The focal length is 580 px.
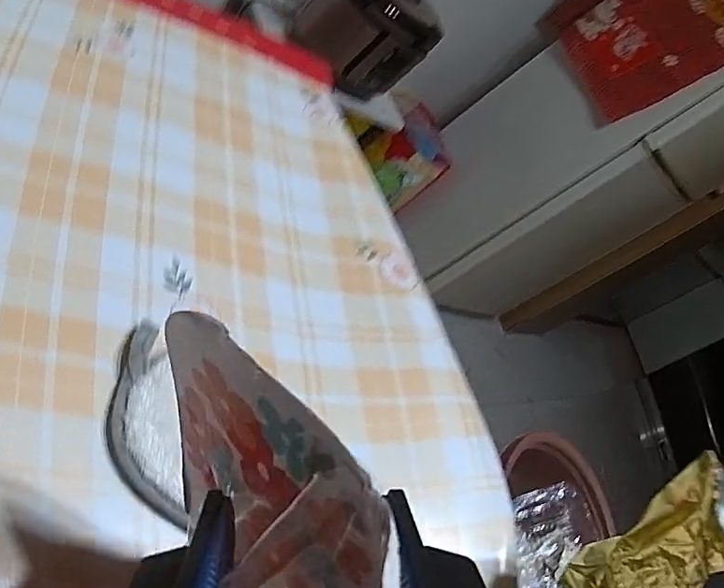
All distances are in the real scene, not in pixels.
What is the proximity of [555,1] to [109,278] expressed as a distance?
176.3 cm

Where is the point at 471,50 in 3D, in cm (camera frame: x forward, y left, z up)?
(171.8, -36.1, 78.5)

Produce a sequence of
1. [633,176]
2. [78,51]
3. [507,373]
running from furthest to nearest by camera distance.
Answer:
[507,373]
[633,176]
[78,51]

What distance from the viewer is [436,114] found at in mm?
1959

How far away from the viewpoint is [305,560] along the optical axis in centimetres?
9.7

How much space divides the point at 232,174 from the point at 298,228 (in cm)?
5.9

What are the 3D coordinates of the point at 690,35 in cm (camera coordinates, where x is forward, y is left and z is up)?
(123.4, -87.5, 70.8)

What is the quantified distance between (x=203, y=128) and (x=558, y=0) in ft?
5.336

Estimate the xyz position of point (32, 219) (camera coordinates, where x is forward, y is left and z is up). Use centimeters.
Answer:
(25.8, 16.5, 4.3)

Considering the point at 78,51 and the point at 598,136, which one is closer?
the point at 78,51

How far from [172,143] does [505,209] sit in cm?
138.6

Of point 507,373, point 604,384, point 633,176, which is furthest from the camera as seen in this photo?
point 604,384

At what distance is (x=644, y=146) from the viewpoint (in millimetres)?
1333

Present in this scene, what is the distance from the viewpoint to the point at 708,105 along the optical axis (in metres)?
1.206

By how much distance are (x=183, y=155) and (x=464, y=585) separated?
0.331 metres

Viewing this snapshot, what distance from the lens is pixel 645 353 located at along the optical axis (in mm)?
3088

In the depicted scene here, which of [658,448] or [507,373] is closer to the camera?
[507,373]

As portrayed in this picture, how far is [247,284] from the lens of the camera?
337 mm

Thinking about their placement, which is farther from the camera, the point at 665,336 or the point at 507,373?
the point at 665,336

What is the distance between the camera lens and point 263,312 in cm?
33.5

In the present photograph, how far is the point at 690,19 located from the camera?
1234 millimetres

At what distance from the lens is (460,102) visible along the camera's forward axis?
6.350 feet

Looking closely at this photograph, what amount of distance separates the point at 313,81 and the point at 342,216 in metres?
0.179
